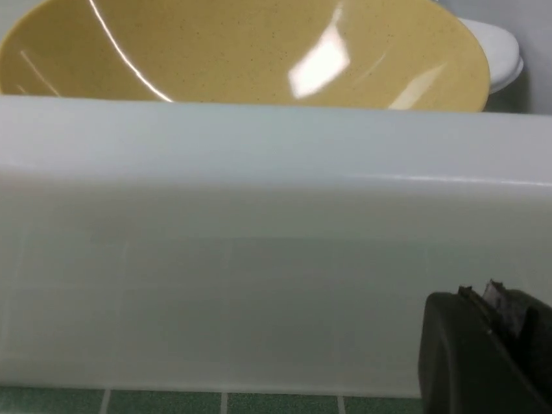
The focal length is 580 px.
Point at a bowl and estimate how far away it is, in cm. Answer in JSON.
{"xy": [237, 30], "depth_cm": 35.3}
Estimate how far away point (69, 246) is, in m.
0.157
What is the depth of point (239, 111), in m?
0.138
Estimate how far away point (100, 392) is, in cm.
23.8
